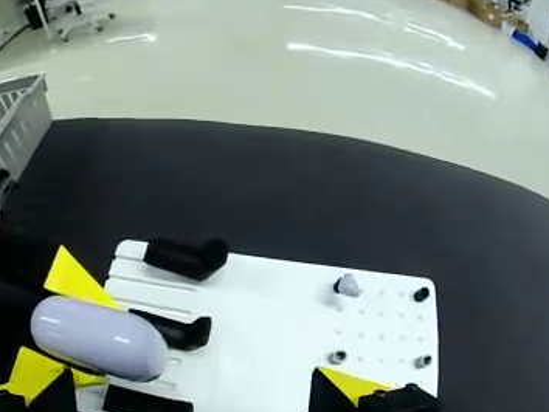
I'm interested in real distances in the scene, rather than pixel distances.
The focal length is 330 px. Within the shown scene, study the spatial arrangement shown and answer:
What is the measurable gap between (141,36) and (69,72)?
2.164 feet

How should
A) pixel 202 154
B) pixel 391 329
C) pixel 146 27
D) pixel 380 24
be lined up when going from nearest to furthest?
pixel 391 329 → pixel 202 154 → pixel 146 27 → pixel 380 24

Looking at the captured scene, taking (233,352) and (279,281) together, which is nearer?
(233,352)

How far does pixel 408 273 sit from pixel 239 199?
17.8cm

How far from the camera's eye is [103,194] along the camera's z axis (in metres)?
0.31

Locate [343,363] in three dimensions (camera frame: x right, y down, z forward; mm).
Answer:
(59, 119, 232)

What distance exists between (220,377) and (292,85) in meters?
1.82

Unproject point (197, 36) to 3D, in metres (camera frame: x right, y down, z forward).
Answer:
(-0.503, -1.312, 2.216)

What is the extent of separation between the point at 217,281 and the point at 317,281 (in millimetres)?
83

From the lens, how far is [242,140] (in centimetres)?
37.0

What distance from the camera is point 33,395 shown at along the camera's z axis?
0.191ft

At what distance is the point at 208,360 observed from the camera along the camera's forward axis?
0.723ft

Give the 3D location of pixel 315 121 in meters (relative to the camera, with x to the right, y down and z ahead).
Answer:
(0.218, -0.428, 1.625)

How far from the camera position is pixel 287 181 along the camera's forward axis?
33.8 centimetres

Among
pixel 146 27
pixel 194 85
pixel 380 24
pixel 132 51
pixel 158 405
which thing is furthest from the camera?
pixel 380 24

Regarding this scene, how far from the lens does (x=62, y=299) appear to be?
0.09 metres

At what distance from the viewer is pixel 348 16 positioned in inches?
108.07

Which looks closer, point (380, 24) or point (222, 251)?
point (222, 251)

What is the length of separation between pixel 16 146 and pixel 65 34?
294.0 cm

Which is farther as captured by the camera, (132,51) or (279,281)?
(132,51)

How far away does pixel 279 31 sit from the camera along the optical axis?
7.641 ft

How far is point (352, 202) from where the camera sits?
0.33 meters

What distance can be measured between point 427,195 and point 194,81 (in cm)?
174.2
